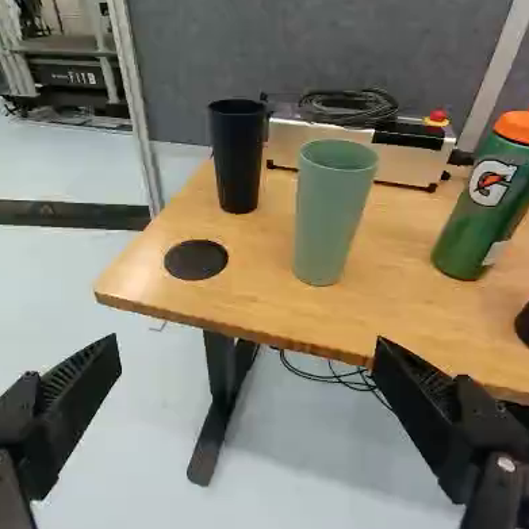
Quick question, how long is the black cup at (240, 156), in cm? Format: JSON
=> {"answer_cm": 18.0}
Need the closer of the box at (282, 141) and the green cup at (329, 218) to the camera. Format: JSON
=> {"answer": "green cup"}
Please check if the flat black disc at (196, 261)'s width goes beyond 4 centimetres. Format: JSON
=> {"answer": true}
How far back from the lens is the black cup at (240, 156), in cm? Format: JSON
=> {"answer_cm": 49.3}
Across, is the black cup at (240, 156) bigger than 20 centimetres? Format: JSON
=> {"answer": false}
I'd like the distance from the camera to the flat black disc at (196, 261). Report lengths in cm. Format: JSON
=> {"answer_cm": 46.7}
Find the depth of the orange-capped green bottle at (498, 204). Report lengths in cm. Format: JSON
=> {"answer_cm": 36.7}
